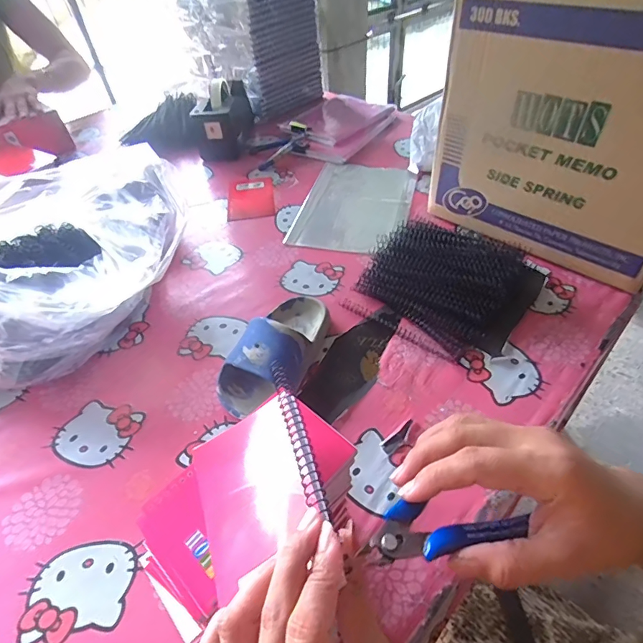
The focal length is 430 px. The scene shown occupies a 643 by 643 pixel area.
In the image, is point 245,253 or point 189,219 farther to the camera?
point 189,219

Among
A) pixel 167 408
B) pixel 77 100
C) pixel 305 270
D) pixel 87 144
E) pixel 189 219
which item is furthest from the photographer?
pixel 77 100

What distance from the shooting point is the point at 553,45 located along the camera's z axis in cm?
46.0

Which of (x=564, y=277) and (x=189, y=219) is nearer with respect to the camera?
(x=564, y=277)

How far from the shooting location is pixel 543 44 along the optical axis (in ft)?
1.53

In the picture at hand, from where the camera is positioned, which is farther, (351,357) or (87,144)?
(87,144)

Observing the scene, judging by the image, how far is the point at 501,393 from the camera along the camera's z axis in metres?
0.45

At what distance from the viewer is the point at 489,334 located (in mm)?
491

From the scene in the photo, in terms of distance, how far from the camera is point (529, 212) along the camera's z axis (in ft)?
1.87

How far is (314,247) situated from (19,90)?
798 mm

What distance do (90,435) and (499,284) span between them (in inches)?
18.60

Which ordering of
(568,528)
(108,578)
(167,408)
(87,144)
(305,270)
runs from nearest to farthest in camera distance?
(568,528), (108,578), (167,408), (305,270), (87,144)

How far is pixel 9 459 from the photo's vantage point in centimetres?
43.4

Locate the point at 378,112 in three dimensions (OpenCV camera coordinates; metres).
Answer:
(0.129, -0.472, 0.975)

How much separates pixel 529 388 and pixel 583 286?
0.19m

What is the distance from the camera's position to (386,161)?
33.66 inches

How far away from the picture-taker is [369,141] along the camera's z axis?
34.32 inches

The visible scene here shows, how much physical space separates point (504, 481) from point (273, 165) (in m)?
0.75

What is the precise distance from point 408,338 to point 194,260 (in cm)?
34.1

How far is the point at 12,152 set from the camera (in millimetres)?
873

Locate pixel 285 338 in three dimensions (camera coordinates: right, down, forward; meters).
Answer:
(-0.037, 0.018, 0.451)

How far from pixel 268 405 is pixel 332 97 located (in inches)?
39.37

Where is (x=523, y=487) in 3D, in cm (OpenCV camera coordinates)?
(10.0, 8.2, 21.4)
